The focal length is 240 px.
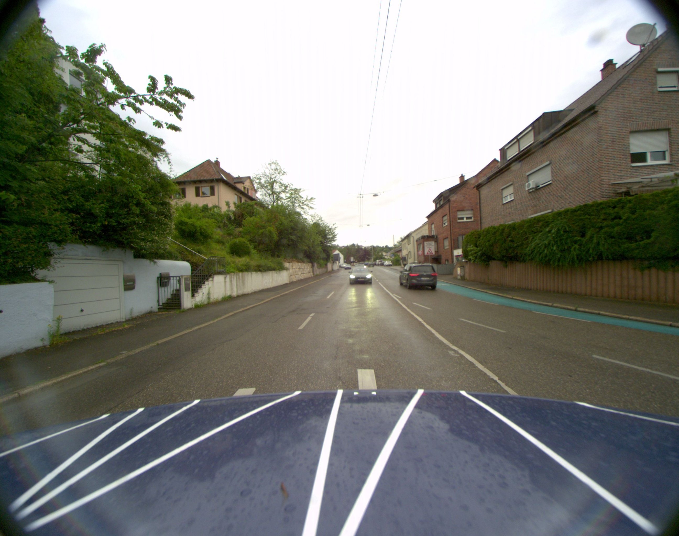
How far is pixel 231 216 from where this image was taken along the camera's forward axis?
75.4ft

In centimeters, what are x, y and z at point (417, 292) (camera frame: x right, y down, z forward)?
(469, 132, 1457)

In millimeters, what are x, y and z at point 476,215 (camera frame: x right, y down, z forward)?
(15470, -6284, 27178)

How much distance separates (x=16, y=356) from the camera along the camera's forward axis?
16.4 feet

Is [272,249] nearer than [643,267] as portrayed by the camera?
No

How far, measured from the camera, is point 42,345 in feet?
17.8

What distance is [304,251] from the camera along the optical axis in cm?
3433

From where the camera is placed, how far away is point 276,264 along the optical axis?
20788mm

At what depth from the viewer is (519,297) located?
38.3ft

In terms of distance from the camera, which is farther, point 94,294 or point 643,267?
point 643,267

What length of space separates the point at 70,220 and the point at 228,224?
19.3 m

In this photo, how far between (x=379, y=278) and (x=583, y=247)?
1841 cm

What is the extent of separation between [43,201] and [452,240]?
98.5ft

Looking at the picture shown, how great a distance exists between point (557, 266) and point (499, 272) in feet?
13.6

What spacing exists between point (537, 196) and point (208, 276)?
20.0 metres

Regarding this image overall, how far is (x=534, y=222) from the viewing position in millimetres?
11982

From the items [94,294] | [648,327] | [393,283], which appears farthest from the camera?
[393,283]

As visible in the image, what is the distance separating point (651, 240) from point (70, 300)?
19.1m

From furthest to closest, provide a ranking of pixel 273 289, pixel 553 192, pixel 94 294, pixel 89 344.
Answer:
pixel 273 289, pixel 553 192, pixel 94 294, pixel 89 344

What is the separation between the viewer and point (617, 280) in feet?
31.2

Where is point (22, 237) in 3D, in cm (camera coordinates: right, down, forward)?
(-655, -68, 490)

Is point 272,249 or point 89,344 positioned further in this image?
point 272,249

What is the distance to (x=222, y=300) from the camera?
12.6m
